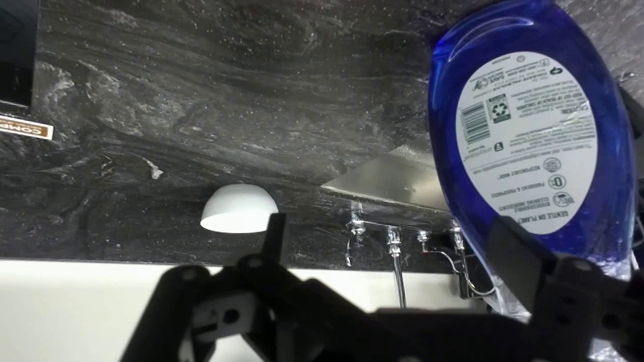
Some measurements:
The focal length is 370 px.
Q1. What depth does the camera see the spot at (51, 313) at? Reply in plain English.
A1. The image puts the spot at (51, 313) at a depth of 49 centimetres.

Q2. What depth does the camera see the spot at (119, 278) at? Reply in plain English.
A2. The image puts the spot at (119, 278) at a depth of 54 centimetres.

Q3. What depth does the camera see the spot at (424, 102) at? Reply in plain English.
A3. The image puts the spot at (424, 102) at a depth of 36 centimetres.

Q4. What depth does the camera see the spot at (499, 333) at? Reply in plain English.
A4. The image puts the spot at (499, 333) at a depth of 9 centimetres.

